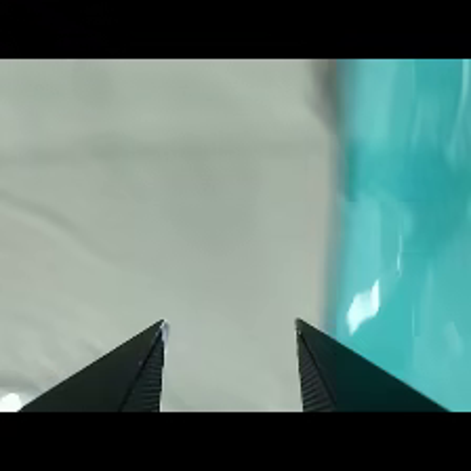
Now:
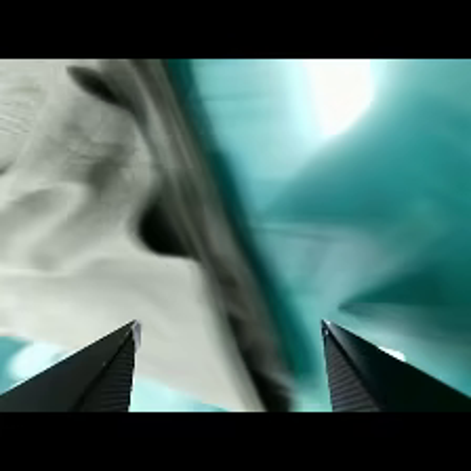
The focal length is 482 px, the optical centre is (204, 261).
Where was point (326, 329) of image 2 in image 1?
on the gripper
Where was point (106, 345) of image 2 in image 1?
on the gripper
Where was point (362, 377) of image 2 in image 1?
on the gripper
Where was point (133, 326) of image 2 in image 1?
on the gripper
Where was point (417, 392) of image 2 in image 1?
on the gripper
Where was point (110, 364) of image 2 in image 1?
on the gripper
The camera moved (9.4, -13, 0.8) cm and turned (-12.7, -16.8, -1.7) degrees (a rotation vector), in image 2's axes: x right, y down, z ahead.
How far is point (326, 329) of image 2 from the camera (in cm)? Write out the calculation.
Match in image 1: it moves with the camera, so can't triangulate
Estimated depth: about 15.8 cm
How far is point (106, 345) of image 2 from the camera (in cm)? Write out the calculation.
Match in image 1: it moves with the camera, so can't triangulate
Estimated depth: about 14.3 cm
